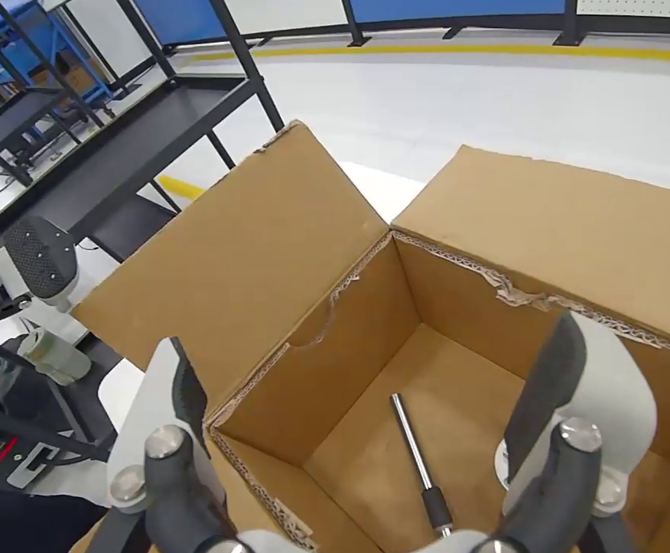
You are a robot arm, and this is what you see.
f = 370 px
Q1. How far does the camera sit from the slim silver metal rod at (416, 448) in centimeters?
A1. 35.1

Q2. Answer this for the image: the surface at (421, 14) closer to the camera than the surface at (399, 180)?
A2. no

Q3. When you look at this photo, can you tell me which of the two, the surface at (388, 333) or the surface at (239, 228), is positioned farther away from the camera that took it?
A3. surface at (388, 333)

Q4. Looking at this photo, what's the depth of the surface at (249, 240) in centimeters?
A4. 30.6

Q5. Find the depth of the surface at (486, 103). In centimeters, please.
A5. 173.3

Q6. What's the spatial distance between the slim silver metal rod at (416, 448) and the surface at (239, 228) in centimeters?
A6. 26.2

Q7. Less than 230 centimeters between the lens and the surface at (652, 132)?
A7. yes

